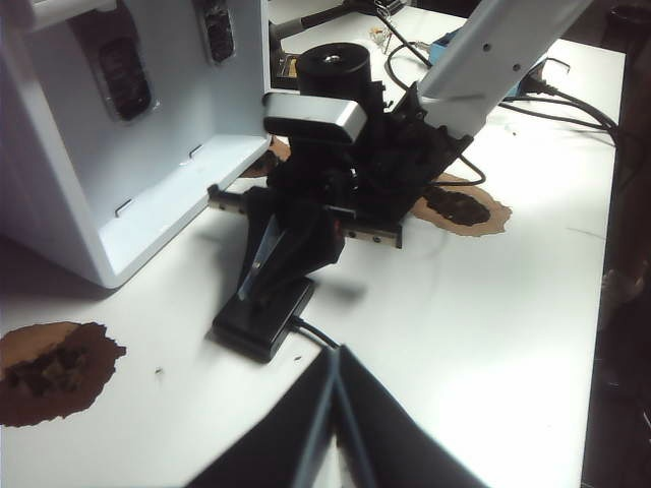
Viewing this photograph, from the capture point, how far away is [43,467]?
0.288 m

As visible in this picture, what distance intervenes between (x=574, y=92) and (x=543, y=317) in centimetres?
42.2

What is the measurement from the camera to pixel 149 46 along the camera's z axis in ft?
1.198

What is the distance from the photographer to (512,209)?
0.473 metres

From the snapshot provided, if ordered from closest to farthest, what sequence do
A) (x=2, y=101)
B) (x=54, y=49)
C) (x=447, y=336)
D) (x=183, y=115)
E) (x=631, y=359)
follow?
(x=2, y=101) → (x=54, y=49) → (x=447, y=336) → (x=183, y=115) → (x=631, y=359)

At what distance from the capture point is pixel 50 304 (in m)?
0.370

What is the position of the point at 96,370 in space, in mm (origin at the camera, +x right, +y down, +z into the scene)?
(-171, 90, 333)

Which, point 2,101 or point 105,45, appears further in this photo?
point 105,45

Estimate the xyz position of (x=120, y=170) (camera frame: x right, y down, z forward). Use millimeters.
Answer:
(-183, -65, 397)

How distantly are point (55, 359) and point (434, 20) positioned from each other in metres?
0.775

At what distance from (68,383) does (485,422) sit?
0.957 feet

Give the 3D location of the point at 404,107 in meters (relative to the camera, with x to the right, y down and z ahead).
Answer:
(0.056, -0.111, 0.369)

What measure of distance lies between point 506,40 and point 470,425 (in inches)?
10.39

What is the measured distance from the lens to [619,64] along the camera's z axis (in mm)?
729

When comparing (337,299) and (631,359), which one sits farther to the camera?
(631,359)

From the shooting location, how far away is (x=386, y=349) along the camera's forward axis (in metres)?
0.353

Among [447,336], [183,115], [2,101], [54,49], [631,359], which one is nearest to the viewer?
[2,101]

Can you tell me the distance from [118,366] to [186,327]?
53 millimetres

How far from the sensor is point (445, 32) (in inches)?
30.83

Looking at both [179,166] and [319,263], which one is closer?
[319,263]

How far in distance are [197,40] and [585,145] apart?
0.454 m

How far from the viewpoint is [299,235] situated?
329 mm

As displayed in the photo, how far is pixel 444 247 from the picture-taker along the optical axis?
1.414 ft
